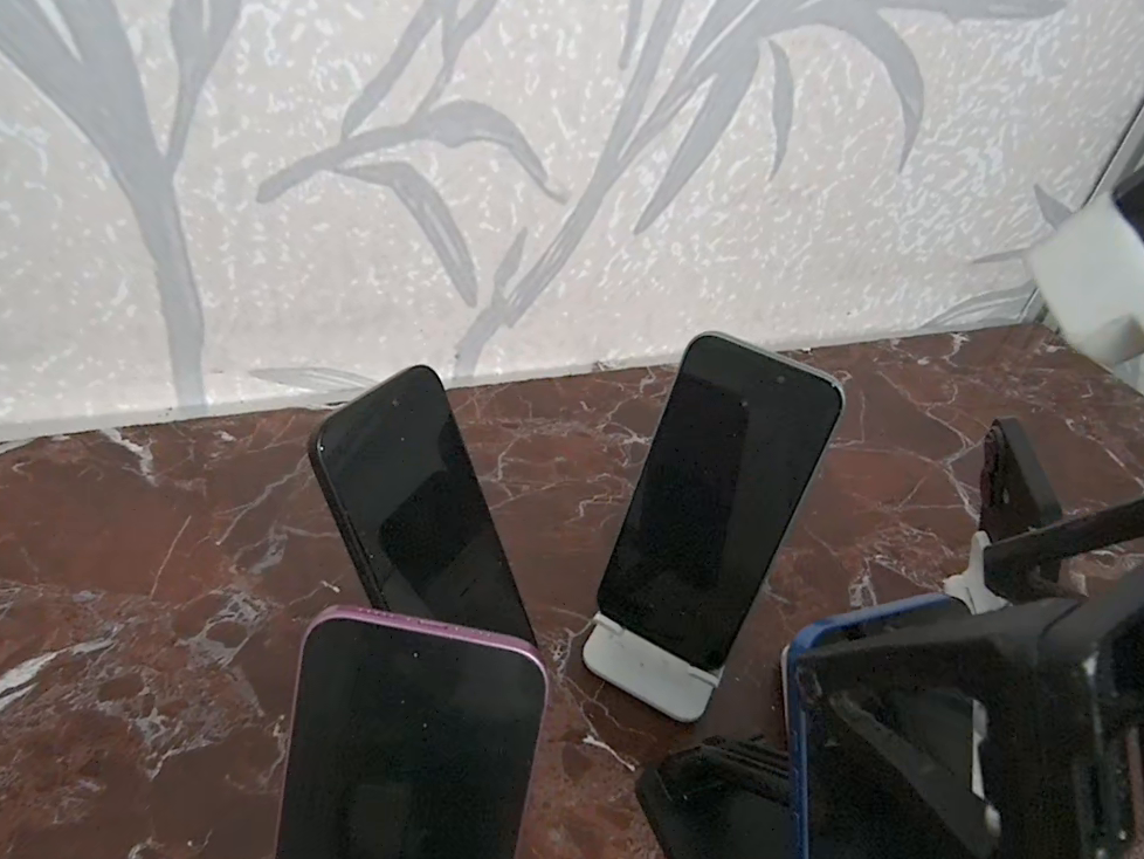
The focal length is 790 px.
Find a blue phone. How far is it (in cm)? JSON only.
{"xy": [841, 843], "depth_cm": 25.8}
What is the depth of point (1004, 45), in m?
0.606
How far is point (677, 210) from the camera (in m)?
0.602
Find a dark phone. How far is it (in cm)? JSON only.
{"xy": [748, 424], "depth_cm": 35.2}
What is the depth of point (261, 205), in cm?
49.8
